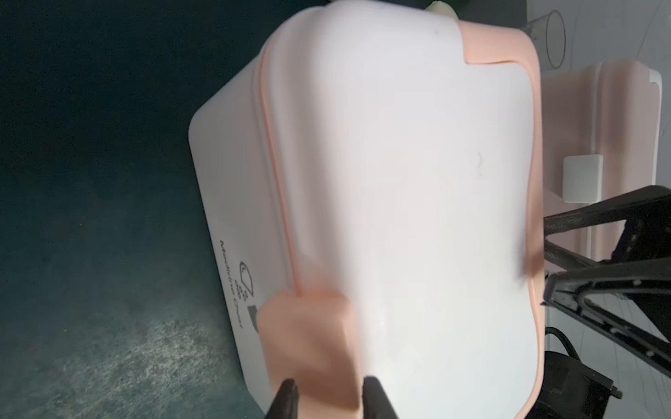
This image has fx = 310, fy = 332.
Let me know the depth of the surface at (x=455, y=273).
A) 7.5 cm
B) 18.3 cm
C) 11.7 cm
C
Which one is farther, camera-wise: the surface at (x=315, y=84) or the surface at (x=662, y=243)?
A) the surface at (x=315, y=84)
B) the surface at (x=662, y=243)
B
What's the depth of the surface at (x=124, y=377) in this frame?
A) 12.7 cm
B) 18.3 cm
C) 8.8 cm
B
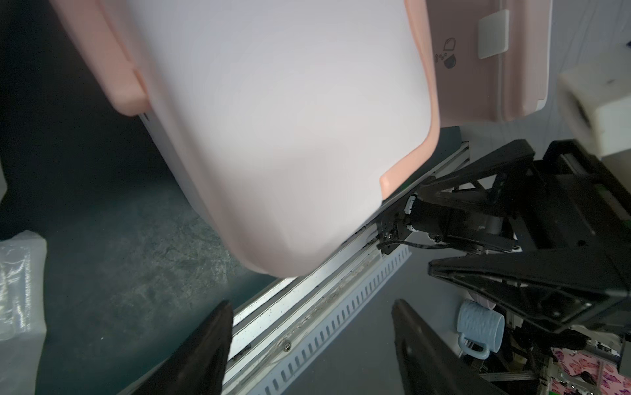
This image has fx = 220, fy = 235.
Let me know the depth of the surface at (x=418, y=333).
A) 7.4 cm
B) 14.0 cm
A
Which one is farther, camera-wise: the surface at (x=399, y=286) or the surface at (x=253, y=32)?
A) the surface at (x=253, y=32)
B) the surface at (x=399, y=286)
B
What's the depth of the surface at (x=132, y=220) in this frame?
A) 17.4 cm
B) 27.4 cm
A
